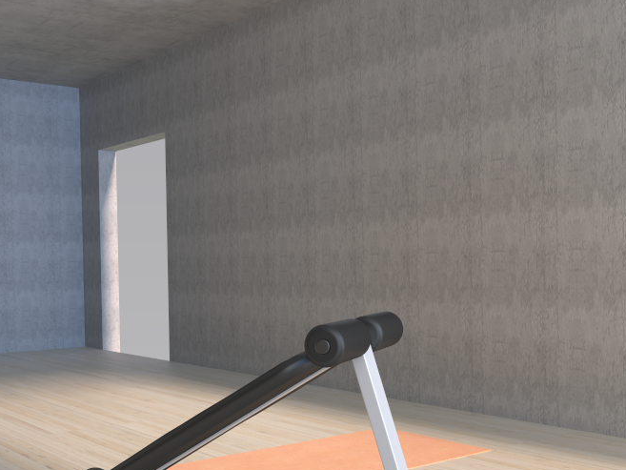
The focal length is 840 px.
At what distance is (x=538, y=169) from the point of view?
4424 millimetres

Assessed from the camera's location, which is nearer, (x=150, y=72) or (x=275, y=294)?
(x=275, y=294)

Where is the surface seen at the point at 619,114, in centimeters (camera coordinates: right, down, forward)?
(146, -57, 406)

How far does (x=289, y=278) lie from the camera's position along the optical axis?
6.15 metres

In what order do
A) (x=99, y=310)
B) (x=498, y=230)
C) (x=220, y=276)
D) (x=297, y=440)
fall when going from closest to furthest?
(x=297, y=440) → (x=498, y=230) → (x=220, y=276) → (x=99, y=310)

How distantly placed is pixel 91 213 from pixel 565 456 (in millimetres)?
6377

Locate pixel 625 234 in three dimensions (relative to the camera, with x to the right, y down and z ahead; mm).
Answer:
(1488, -4, 4023)

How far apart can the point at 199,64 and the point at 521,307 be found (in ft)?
12.5

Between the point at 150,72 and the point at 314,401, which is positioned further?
the point at 150,72

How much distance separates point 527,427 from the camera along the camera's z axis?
14.1ft

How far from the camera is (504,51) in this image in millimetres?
4617

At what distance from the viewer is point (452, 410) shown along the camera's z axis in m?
4.83

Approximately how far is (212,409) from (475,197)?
329 cm

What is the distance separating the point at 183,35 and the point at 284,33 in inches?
50.7

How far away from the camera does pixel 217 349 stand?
22.7ft

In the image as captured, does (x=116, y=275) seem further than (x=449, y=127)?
Yes

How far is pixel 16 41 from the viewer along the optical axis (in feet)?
23.8

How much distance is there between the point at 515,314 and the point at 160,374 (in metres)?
3.21

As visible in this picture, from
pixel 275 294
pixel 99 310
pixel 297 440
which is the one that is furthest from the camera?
pixel 99 310

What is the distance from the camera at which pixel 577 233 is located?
13.9 ft

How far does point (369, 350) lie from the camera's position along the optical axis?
5.87ft

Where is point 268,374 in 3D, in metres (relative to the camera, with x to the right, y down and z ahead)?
(-0.09, 0.28, 1.67)

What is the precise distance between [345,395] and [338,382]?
0.81 ft
